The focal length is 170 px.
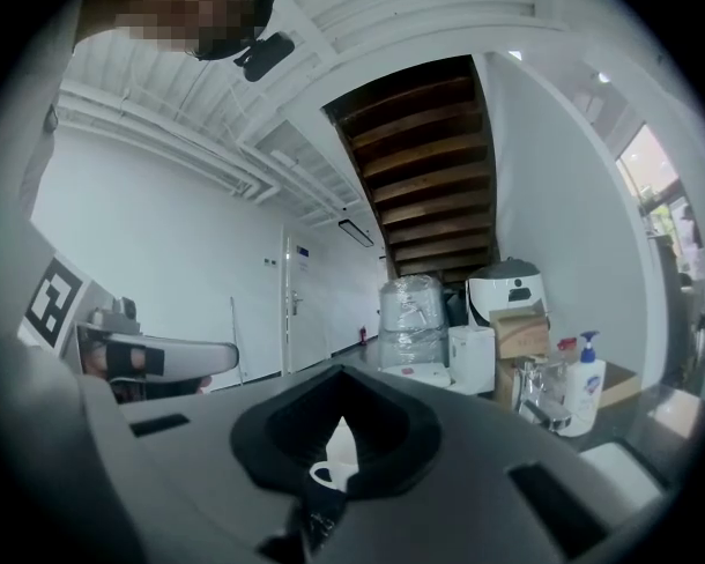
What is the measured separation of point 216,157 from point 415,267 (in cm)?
253.0

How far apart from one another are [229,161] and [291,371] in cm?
246.1

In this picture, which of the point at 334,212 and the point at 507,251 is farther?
the point at 334,212

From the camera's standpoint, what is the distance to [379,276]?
492.2cm

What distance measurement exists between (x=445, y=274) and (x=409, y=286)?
44.26 inches

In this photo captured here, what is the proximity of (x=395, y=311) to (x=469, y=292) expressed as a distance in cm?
59.8

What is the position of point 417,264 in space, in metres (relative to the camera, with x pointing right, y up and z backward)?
(0.858, 0.236, -2.209)

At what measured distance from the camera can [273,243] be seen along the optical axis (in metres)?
2.108

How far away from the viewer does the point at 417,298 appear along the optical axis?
4.140 feet

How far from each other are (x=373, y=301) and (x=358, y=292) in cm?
81.5

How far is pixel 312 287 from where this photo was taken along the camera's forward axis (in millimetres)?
2618

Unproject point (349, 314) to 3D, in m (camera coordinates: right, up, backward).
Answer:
(-0.058, -0.651, -3.400)

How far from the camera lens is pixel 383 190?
1.610 metres

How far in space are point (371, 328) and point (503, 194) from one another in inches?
143.68

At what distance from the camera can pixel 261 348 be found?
176.9 centimetres

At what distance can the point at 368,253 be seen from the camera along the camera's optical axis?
4467mm

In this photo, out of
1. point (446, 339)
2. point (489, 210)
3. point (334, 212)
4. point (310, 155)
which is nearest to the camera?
point (446, 339)

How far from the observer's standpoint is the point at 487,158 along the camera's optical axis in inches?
43.82

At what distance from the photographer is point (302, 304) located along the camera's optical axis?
7.833ft

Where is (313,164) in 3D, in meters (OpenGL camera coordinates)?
(-0.456, 1.393, -1.818)

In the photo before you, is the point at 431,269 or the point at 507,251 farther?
the point at 431,269

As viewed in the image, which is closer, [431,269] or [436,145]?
[436,145]

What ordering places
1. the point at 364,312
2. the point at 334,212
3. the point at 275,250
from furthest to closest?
the point at 364,312 → the point at 334,212 → the point at 275,250
